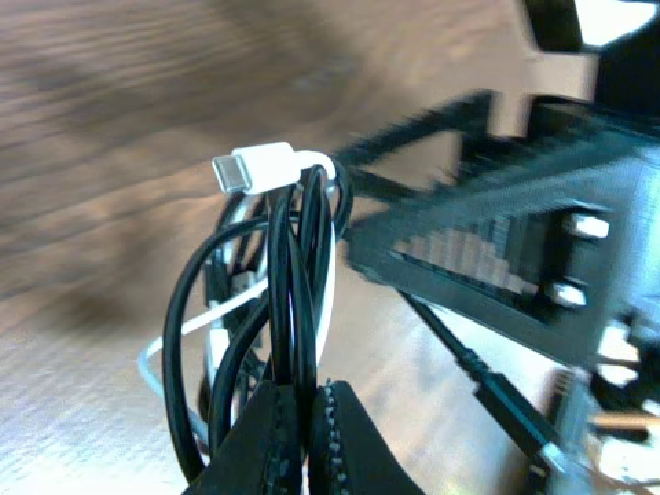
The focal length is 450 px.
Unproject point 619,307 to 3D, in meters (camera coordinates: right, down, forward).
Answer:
(0.075, 0.016, 0.120)

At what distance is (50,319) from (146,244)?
59 millimetres

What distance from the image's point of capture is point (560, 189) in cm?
11.3

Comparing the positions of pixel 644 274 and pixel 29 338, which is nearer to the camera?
pixel 644 274

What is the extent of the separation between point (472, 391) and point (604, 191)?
351mm

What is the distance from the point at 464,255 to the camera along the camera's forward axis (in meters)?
0.13

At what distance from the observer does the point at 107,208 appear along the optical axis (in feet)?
0.73

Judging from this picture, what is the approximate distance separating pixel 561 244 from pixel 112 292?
7.70 inches

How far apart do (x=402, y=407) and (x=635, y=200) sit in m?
0.28

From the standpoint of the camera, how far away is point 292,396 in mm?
86

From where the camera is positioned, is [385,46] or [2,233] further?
[385,46]

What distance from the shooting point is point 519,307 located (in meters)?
0.13

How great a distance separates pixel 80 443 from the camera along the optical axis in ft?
0.63

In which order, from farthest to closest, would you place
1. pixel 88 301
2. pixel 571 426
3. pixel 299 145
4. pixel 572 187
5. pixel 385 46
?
pixel 571 426 > pixel 385 46 > pixel 299 145 > pixel 88 301 > pixel 572 187

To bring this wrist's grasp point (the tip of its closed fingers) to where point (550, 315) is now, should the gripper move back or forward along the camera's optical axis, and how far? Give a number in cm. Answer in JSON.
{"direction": "forward", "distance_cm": 3.3}

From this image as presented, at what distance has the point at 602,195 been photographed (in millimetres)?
111

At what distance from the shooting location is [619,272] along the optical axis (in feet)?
0.38

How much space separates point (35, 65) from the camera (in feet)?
0.69

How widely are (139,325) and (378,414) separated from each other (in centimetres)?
19.0

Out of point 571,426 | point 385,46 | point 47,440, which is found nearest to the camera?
point 47,440

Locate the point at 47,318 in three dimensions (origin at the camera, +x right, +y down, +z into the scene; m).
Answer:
(-0.127, 0.032, 0.193)

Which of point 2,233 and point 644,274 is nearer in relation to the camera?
point 644,274

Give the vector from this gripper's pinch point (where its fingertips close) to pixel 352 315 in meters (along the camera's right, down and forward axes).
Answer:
(0.022, 0.017, 0.238)

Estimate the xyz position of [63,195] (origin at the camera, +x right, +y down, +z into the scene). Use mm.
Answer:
(-129, -25, 208)

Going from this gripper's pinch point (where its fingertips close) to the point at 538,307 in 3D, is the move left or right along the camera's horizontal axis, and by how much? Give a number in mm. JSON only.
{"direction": "right", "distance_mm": 65}

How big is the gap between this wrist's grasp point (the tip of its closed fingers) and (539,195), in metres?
0.08

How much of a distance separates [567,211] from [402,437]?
0.27m
